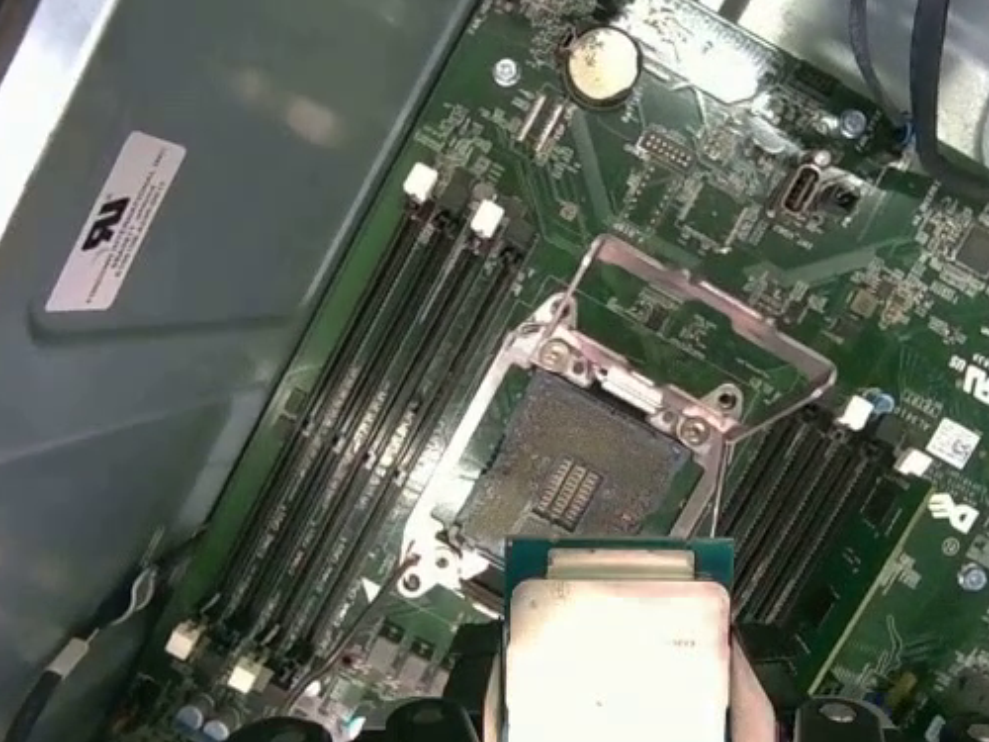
(1) Would you say the round silver battery at (602,62) is wider than 50 millimetres?
Solution: No
(2) Which is nearer in depth, the cpu at (614,673) or the white sticker at (117,224)?
Solution: white sticker
(3) Give the 3D distance separating the white sticker at (117,224) and the open socket at (586,463). Use millimeters. Number only.
Solution: 144
